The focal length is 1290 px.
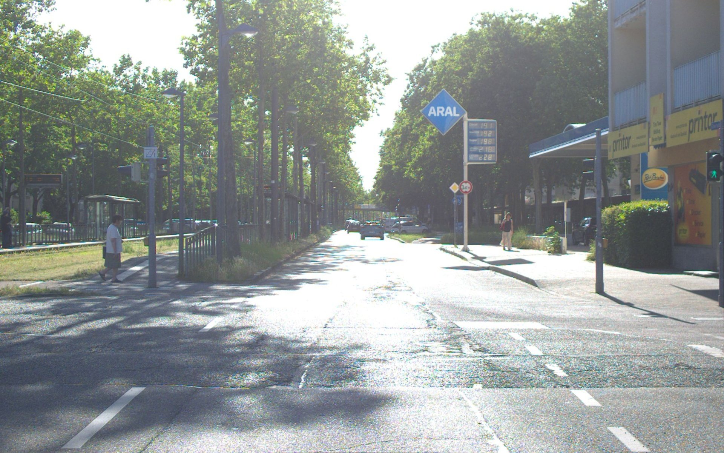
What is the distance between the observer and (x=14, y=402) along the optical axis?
10084 millimetres

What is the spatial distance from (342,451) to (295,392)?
105 inches

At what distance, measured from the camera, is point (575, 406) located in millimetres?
10154

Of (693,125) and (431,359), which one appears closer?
(431,359)

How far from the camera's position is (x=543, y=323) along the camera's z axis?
18.9 m

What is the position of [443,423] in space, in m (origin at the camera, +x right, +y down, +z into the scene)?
(0.61, 1.47, 9.48)

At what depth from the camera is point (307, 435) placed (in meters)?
8.85

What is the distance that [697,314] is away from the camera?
21400 millimetres

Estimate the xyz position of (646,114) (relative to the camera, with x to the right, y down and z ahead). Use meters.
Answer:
(7.45, -2.76, 33.61)

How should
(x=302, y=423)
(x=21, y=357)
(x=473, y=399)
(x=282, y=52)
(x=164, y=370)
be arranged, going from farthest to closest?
1. (x=282, y=52)
2. (x=21, y=357)
3. (x=164, y=370)
4. (x=473, y=399)
5. (x=302, y=423)

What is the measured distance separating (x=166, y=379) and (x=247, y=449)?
144 inches

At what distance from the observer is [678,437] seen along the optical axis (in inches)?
347

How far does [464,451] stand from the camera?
826 cm

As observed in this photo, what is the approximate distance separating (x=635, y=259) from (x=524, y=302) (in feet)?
44.0

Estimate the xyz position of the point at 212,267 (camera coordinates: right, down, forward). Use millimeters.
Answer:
(-3600, 1090, 31548)

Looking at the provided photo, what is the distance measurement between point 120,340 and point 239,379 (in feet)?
12.0

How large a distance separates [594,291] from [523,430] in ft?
61.5

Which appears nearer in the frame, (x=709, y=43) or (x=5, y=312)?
(x=5, y=312)

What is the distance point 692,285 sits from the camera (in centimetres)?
2799

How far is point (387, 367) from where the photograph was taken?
41.4ft

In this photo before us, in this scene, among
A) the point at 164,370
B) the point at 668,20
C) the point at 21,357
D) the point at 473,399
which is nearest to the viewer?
the point at 473,399

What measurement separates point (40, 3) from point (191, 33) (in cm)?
644

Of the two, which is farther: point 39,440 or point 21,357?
point 21,357
